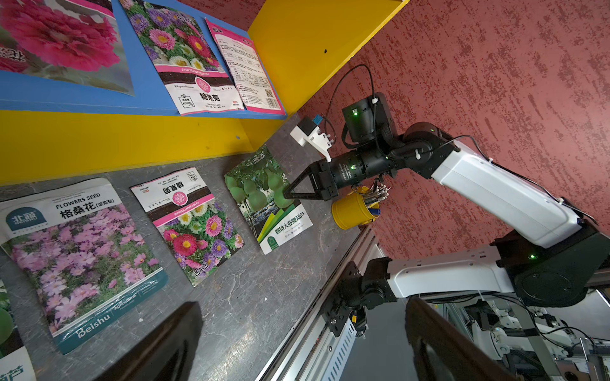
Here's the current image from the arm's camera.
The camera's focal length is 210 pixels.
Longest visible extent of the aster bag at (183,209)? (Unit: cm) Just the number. 17
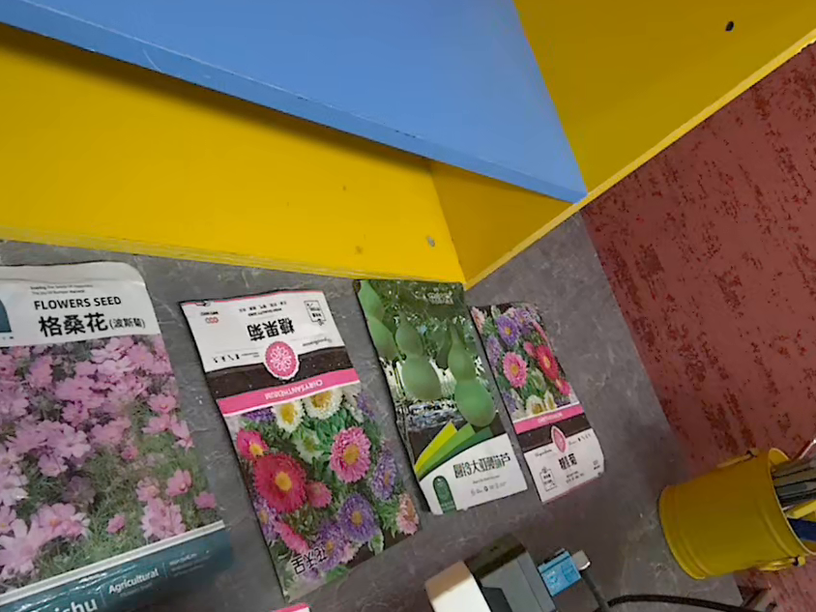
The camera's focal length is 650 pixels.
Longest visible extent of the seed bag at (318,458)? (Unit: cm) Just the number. 17
